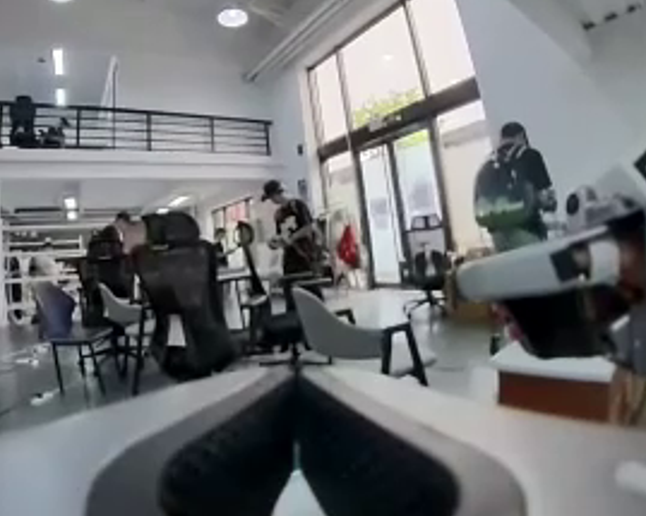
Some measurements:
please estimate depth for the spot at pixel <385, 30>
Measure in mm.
5015 millimetres
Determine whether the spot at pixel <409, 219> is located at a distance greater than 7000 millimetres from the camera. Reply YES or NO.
NO
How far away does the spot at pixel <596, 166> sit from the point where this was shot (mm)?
3052 millimetres
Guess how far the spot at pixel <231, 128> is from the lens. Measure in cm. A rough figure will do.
667 centimetres
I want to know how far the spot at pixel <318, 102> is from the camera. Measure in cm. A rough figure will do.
643 centimetres
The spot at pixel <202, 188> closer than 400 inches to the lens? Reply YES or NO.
YES
